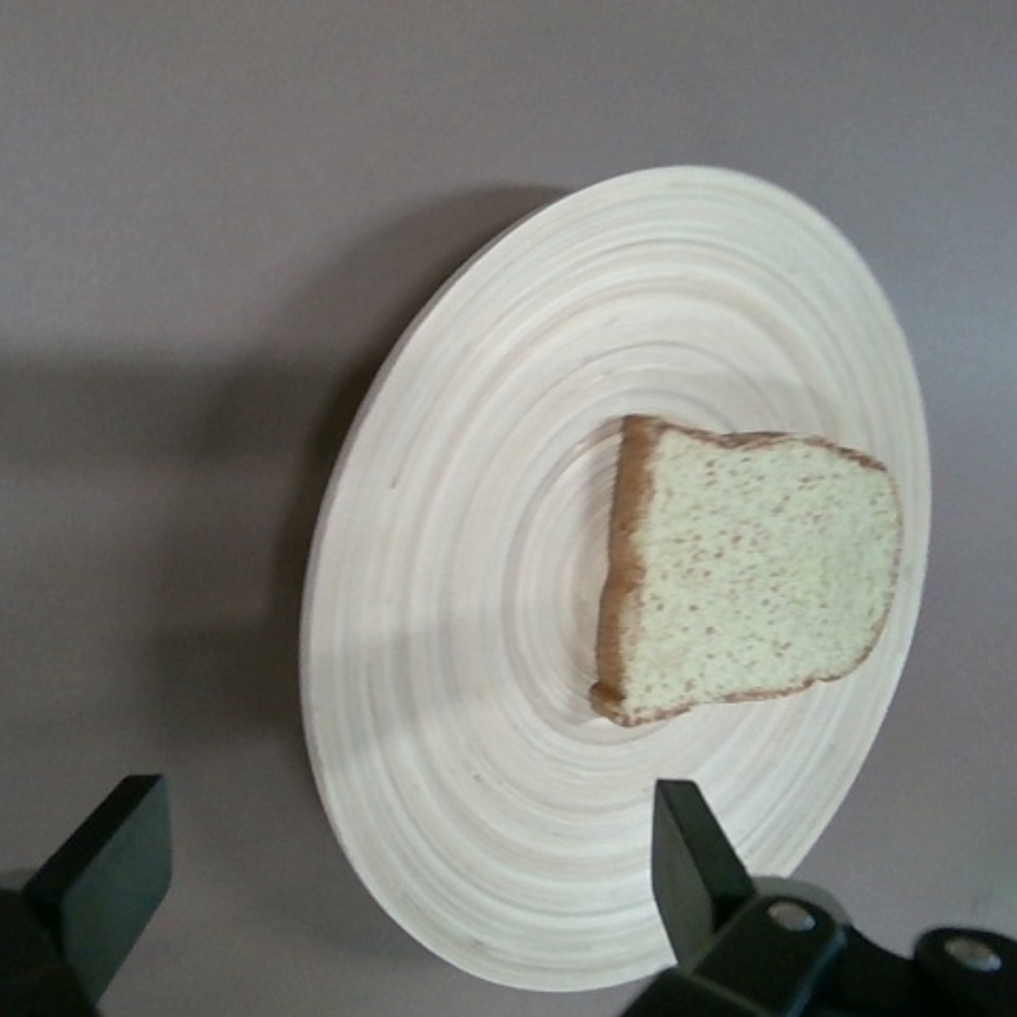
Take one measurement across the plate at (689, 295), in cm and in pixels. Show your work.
Actual size: about 30.0 cm
Opposite edges: (482, 977), (749, 175)
Size in pixels = sqrt((749 - 482)^2 + (977 - 175)^2) = 845 px
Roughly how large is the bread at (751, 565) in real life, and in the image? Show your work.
Actual size: about 11.1 cm
Opposite edges: (735, 700), (768, 433)
Size in pixels = sqrt((768 - 735)^2 + (700 - 433)^2) = 269 px
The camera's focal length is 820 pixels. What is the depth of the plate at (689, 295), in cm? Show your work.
Distance = focal length * actual size / size in pixels = 820 * 30.0 / 845 = 29.1 cm
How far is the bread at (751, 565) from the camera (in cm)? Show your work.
Distance = focal length * actual size / size in pixels = 820 * 11.1 / 269 = 33.8 cm
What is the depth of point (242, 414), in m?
0.250
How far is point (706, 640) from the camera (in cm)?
33.0
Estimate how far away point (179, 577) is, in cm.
24.7
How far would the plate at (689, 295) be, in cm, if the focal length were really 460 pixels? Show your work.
Distance = focal length * actual size / size in pixels = 460 * 30.0 / 845 = 16.3 cm
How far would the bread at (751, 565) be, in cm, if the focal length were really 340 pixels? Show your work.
Distance = focal length * actual size / size in pixels = 340 * 11.1 / 269 = 14.0 cm
